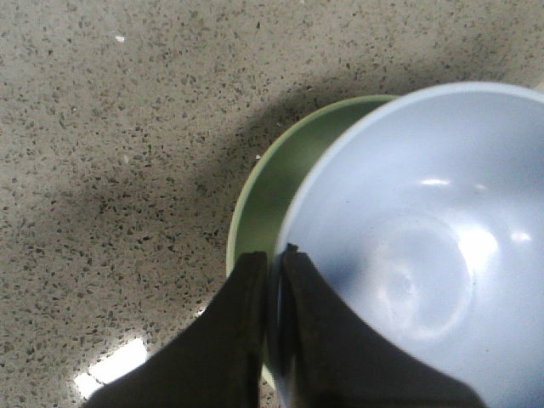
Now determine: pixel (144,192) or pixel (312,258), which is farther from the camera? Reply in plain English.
The more distant is pixel (144,192).
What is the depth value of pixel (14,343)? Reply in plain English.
I'd say 187 mm.
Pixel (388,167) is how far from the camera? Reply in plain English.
Roughly 152 mm.
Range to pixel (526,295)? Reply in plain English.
168 mm from the camera.
